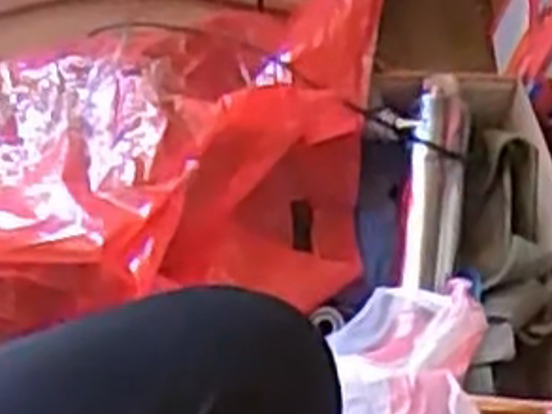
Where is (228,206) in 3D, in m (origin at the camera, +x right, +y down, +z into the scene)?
(-0.045, -0.001, 1.183)

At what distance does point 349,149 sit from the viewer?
1190mm

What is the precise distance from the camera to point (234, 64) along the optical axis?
3.961ft

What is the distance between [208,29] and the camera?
1251 millimetres

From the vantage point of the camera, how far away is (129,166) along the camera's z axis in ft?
3.534

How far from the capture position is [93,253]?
1040 millimetres

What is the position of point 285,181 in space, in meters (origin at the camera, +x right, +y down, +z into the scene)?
(0.009, -0.025, 1.197)

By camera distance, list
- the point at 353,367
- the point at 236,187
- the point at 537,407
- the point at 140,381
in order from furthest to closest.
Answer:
the point at 236,187, the point at 537,407, the point at 353,367, the point at 140,381

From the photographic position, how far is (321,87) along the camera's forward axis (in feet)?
3.891

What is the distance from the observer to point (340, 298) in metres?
1.120

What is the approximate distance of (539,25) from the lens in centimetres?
121.1

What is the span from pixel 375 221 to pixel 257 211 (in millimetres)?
125

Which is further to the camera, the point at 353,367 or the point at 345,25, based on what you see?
the point at 345,25

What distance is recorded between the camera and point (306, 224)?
4.031 ft

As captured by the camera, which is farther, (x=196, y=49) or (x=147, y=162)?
(x=196, y=49)

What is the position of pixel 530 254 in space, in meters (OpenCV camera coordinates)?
(0.237, 0.045, 1.175)

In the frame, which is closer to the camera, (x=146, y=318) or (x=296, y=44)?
(x=146, y=318)

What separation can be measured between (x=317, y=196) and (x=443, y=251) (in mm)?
145

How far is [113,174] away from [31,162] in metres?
0.096

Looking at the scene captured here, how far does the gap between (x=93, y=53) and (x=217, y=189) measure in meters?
0.186

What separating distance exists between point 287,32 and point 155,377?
0.725 m

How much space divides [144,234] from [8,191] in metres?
0.149

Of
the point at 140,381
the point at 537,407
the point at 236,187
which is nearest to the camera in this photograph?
the point at 140,381
